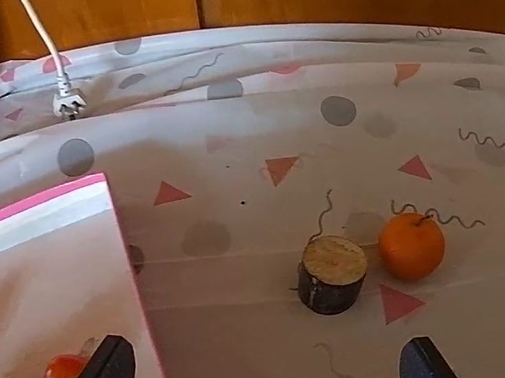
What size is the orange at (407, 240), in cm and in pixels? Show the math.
Real size ≈ 4.0 cm
Edges: (392, 216), (430, 274)
Size in pixels = √((430 − 392)² + (274 − 216)²) = 69 px
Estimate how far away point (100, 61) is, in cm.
41.6
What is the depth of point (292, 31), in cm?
41.9
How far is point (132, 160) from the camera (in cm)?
31.5
